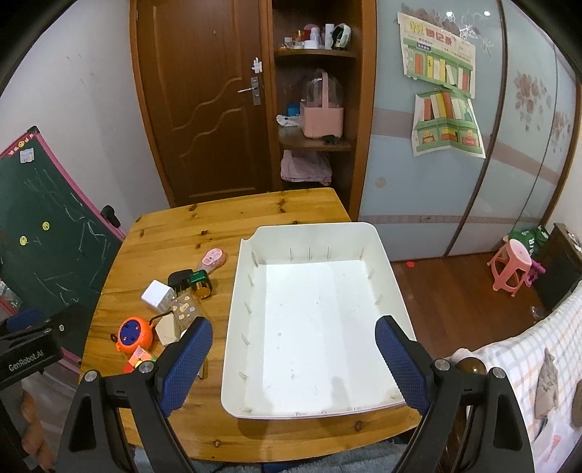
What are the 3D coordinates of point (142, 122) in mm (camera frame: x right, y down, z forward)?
(-1021, -895, 1044)

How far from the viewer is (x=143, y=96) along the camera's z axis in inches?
36.56

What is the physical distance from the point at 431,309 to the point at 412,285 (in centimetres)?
18.6

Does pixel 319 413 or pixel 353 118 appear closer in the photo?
pixel 319 413

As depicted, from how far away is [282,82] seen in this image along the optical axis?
1.03 m

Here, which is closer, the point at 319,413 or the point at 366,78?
the point at 319,413

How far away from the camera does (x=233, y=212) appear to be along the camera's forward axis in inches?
23.41

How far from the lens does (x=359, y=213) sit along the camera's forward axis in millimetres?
1031

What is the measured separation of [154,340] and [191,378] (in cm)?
35.1

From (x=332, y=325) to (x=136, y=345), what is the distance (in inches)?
13.54

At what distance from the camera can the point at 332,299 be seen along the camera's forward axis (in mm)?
393

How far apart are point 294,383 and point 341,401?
75 mm

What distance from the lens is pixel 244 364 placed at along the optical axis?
31.0cm

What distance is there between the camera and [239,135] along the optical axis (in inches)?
50.17

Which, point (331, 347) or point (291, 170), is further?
point (291, 170)

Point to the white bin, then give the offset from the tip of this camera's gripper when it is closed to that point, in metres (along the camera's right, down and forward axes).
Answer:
(382, 251), offset (0.147, -0.045, 0.229)

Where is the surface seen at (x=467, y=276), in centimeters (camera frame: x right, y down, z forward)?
(118.1, 13.8, 119.8)

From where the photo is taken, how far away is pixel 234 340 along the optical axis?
0.930ft
